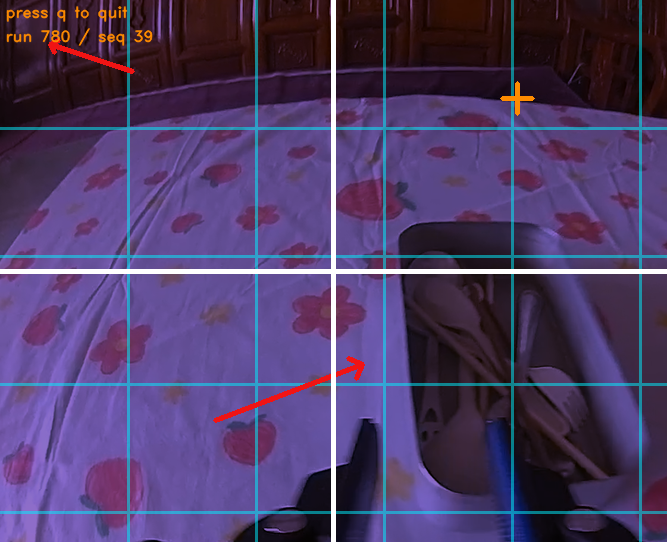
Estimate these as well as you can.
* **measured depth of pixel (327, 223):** 17 inches
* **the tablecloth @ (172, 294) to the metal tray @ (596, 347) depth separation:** 5 inches
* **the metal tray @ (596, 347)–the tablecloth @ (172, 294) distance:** 13 inches
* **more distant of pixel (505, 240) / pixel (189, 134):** pixel (189, 134)
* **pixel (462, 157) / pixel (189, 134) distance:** 15 inches
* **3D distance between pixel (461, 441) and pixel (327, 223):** 10 inches
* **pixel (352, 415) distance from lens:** 11 inches
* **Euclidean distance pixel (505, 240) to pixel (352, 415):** 7 inches
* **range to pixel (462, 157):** 21 inches
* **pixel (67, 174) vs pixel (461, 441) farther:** pixel (67, 174)
